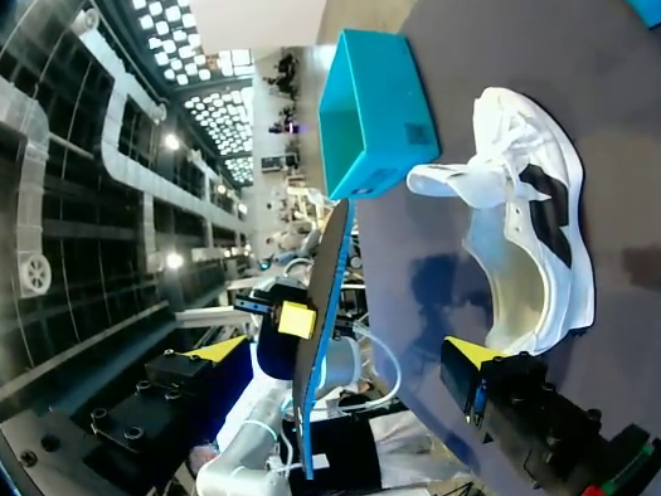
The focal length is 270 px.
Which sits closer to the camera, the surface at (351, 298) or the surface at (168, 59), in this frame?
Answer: The surface at (351, 298)
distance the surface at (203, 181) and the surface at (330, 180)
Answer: 8.19m
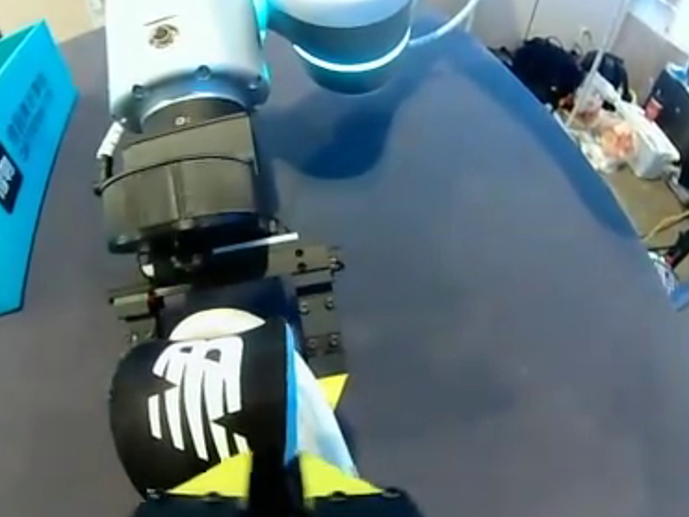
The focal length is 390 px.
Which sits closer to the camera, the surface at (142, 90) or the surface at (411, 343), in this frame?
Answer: The surface at (142, 90)
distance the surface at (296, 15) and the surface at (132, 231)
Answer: 0.17m
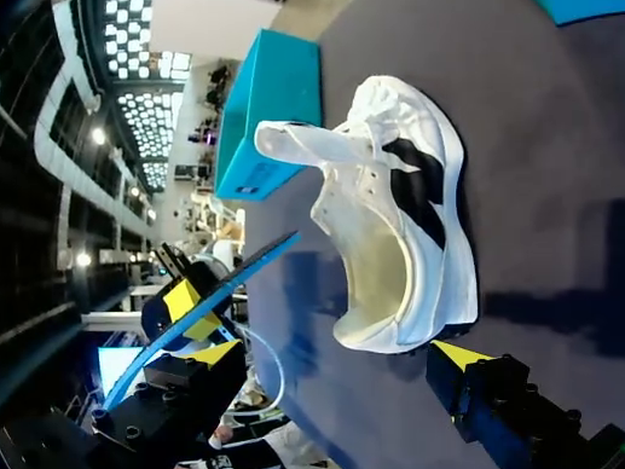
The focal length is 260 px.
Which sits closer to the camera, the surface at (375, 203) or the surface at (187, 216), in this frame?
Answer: The surface at (375, 203)
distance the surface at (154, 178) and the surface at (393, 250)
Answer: 8.02m
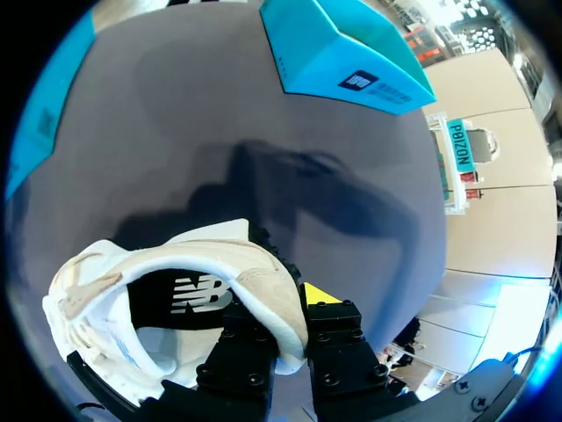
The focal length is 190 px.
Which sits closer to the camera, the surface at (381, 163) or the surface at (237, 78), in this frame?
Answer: The surface at (237, 78)
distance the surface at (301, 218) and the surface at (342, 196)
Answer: 0.09m
